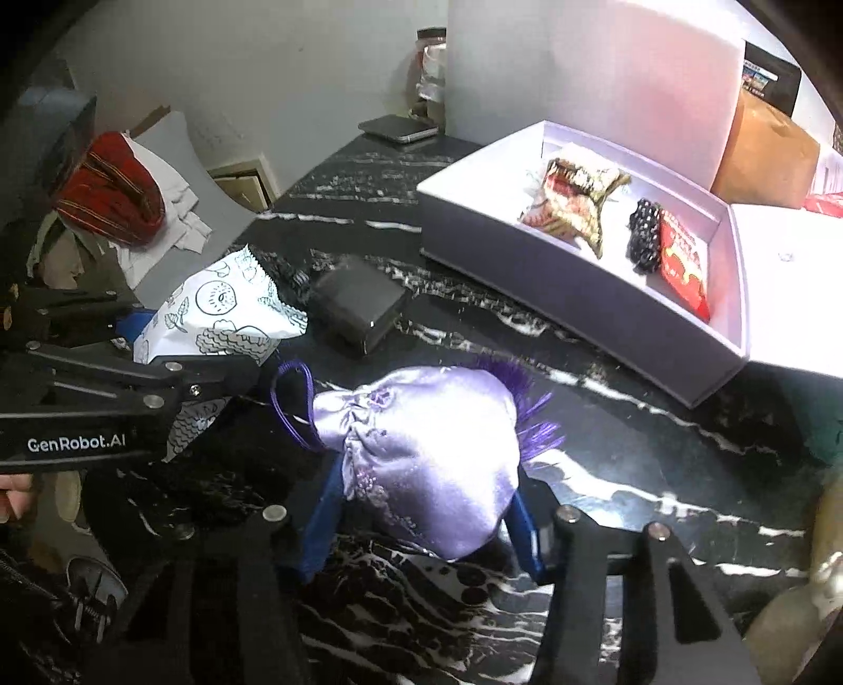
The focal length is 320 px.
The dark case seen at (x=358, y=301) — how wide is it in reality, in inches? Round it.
2
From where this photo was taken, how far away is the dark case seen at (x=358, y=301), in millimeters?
174
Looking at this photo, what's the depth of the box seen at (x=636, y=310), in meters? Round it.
0.14
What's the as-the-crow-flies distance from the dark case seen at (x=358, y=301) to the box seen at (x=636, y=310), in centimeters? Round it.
15
